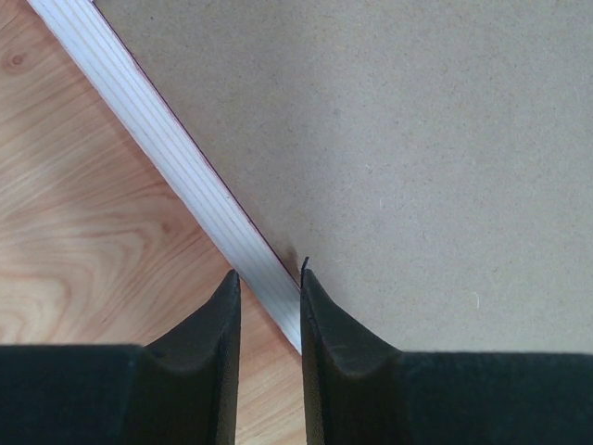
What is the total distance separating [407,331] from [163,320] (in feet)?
0.347

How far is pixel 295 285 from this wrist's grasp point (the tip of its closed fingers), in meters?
0.012

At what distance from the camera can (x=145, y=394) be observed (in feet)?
0.136

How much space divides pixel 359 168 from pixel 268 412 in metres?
0.117

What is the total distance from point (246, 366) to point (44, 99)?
0.423 ft

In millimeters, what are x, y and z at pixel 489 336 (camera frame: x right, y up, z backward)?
(91, -54, -192)

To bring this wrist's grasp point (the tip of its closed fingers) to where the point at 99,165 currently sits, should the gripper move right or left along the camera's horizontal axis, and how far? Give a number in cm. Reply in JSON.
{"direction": "left", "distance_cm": 6.2}

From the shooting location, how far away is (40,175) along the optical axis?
0.443 feet

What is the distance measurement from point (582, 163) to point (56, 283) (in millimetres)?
218

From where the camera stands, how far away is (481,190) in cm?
16.7

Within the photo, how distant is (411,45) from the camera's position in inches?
5.78

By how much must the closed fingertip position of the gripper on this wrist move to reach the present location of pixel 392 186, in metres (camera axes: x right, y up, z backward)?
(0.046, 0.034, -0.009)

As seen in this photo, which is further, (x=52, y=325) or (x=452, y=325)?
(x=452, y=325)

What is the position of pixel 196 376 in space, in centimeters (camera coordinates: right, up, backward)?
(-1.5, -2.3, -5.9)

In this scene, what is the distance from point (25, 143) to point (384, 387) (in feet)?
0.466

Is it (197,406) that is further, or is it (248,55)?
(248,55)

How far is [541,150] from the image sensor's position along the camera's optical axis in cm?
16.8

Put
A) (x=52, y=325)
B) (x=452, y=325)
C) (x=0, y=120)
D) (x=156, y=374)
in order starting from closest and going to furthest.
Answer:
(x=156, y=374), (x=0, y=120), (x=52, y=325), (x=452, y=325)

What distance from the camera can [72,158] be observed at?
0.446 ft

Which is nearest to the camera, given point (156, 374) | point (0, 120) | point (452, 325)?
point (156, 374)

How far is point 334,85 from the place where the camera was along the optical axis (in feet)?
0.473

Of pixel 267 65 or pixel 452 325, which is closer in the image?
pixel 267 65

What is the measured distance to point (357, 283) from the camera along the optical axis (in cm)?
16.8

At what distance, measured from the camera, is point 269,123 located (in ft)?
0.468

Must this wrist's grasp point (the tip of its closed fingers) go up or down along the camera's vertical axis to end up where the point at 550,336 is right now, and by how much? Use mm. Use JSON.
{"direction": "down", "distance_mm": 35}

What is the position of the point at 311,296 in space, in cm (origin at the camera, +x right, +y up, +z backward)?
(0.4, -2.1, -11.5)
